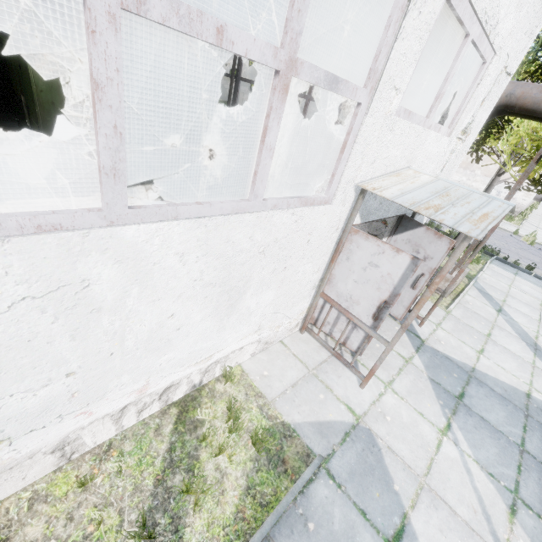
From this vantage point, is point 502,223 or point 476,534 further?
point 502,223

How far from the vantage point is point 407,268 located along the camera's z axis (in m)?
4.12

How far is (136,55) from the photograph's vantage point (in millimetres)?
15695

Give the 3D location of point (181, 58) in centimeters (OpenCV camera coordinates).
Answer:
(-2427, -5763, 7362)

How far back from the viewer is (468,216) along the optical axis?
331cm

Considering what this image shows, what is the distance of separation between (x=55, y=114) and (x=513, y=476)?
1233 centimetres

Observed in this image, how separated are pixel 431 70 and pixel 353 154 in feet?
18.3

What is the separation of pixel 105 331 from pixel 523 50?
8638 millimetres

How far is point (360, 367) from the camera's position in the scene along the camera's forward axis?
16.5ft

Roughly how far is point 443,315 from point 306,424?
215 inches

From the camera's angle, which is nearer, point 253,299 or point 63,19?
point 253,299

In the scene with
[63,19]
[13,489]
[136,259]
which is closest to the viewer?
[136,259]

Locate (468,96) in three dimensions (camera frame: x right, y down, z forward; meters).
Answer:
(3.57, -3.14, 4.89)

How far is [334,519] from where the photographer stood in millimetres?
3043

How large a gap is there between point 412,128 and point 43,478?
622 centimetres

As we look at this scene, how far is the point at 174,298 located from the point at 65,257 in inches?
39.9

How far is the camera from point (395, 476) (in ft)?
11.8

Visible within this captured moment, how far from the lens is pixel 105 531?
8.34 ft

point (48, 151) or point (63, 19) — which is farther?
point (63, 19)

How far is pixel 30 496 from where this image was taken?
2607 mm

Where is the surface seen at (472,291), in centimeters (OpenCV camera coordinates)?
(671, 69, 904)

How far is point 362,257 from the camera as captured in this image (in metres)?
4.50

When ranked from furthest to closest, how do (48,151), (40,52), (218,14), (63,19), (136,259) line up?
(63,19) → (218,14) → (40,52) → (48,151) → (136,259)
